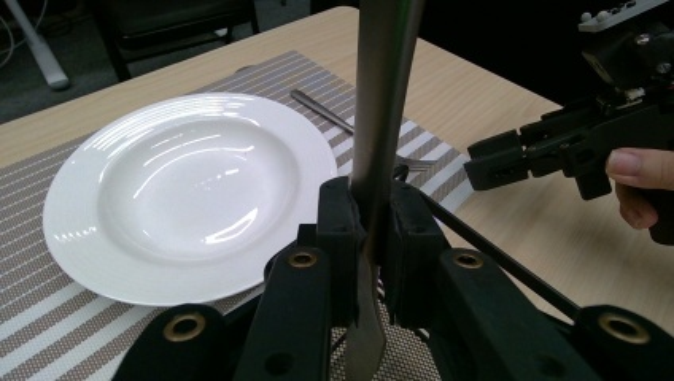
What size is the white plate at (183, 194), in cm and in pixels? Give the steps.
True span ≈ 20.4 cm
Edge pixels: (45, 236), (334, 164)
Span in the image = sqrt((334 - 45)^2 + (236 - 164)^2) = 298 px
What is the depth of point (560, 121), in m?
0.261
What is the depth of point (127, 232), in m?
0.251
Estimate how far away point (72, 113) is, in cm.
35.5
